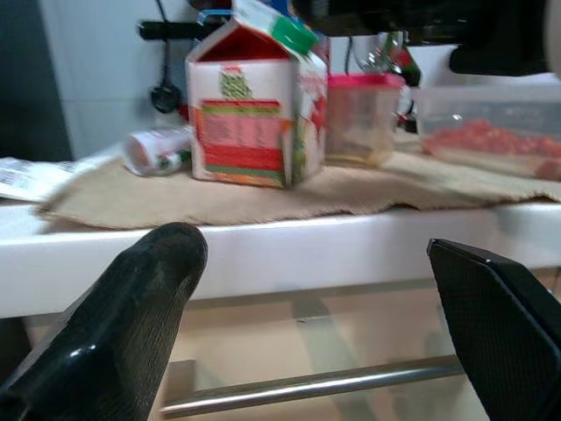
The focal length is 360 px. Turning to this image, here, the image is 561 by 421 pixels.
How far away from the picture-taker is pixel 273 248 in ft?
0.540

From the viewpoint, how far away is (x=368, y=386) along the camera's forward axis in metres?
0.198

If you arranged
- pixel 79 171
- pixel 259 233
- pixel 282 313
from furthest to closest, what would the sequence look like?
pixel 79 171
pixel 282 313
pixel 259 233

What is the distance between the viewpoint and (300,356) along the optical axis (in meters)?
0.202

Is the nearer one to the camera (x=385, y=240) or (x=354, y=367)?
(x=385, y=240)

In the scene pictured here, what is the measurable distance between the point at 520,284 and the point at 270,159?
15.3cm

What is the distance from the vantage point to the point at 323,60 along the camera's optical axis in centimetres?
23.8

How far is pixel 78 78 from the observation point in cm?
62.0

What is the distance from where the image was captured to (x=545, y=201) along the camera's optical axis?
0.630 ft

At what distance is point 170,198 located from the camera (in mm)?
195

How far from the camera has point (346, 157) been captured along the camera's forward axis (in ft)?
0.916

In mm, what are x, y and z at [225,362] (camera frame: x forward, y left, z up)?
(195, 31, -84)

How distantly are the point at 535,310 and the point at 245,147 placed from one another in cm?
16.9

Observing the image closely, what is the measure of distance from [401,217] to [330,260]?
0.134 feet

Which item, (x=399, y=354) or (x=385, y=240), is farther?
(x=399, y=354)

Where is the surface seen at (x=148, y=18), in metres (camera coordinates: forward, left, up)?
(0.601, 0.227, 0.326)

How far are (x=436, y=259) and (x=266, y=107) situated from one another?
130 mm

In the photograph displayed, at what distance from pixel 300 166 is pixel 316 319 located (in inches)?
3.49

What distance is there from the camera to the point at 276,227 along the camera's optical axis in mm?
162

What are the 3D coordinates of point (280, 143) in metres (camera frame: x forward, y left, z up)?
(0.199, 0.001, 0.037)

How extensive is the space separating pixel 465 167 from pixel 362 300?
0.141 meters

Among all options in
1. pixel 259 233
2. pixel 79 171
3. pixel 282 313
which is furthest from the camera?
pixel 79 171

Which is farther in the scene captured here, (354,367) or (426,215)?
(354,367)
